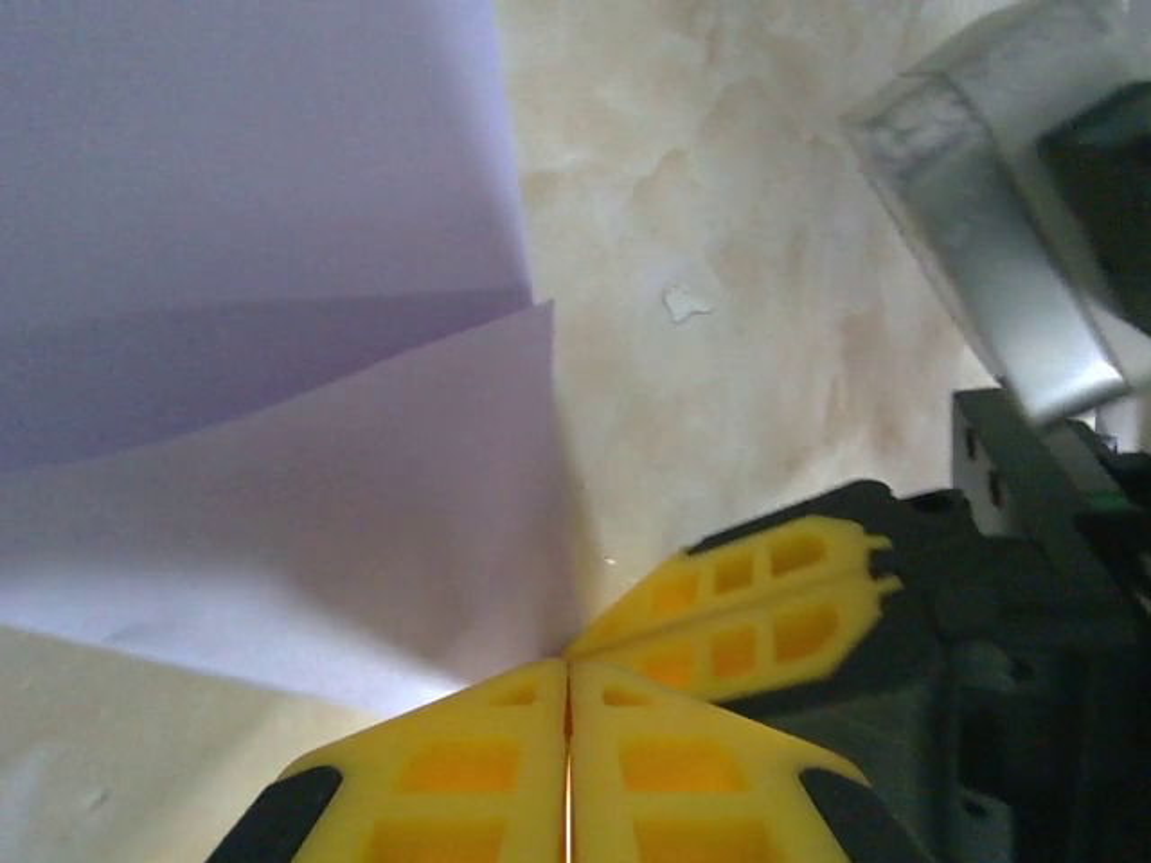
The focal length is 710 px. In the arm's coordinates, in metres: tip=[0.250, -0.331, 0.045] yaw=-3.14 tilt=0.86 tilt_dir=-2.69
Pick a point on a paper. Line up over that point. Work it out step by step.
Paper: at (281, 477)
Where the gripper would land: (438, 634)
Error right in the image ≈ -0.024 m
Error up in the image ≈ 0.028 m
Image right, in the arm's axes = (cos(yaw), sin(yaw)) = (cos(-3.14), sin(-3.14)) = (-1.000, -0.002)
Image up, in the arm's axes = (-sin(yaw), cos(yaw)) = (0.002, -1.000)
Move = error right × image right + error up × image up = -0.024 × (-1.000, -0.002) + 0.028 × (0.002, -1.000) = (0.024, -0.028) m
Target = tip + move = (0.250, -0.331) + (0.024, -0.028) = (0.274, -0.359) m
Distance to move = √(0.024² + (-0.028)²) = 0.037 m
Lined up before the move (within 0.02 m)? 0.037 ≥ 0.02, so no
